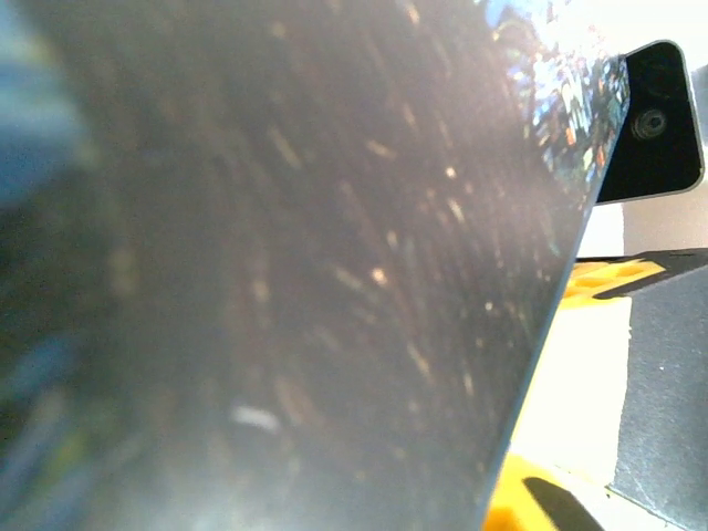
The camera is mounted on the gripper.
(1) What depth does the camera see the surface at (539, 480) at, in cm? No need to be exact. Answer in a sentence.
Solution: Relative to the camera, the surface at (539, 480) sits at a depth of 6 centimetres.
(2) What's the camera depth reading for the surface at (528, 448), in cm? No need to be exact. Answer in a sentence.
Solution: The distance between the lens and the surface at (528, 448) is 8 centimetres.
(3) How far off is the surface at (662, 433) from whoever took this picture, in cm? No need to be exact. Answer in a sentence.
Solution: From the lens, the surface at (662, 433) is about 9 centimetres away.
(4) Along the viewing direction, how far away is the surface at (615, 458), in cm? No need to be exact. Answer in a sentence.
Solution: From where the picture was taken, the surface at (615, 458) is about 8 centimetres away.
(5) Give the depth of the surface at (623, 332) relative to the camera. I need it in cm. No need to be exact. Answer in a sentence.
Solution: The distance between the lens and the surface at (623, 332) is 8 centimetres.
